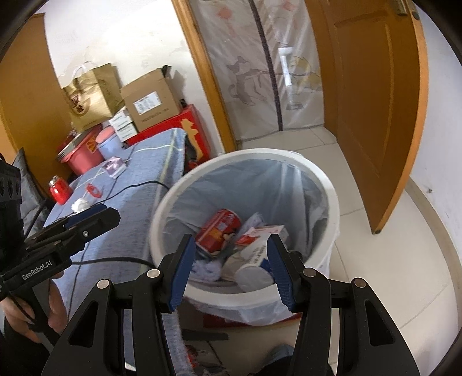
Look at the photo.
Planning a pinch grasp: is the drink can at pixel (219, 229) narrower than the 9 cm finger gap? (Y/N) Y.
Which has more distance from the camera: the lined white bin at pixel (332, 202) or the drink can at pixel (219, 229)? The drink can, it's more distant.
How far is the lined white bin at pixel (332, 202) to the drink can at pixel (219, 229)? Just about 17.8 cm.
